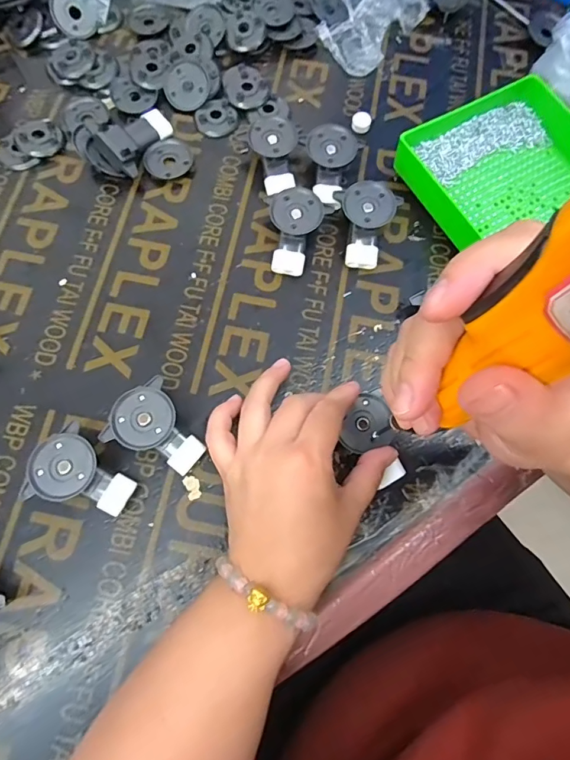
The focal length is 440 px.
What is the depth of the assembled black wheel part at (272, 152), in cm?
39.0
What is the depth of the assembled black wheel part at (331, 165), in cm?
38.8
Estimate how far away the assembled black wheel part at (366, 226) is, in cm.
37.1
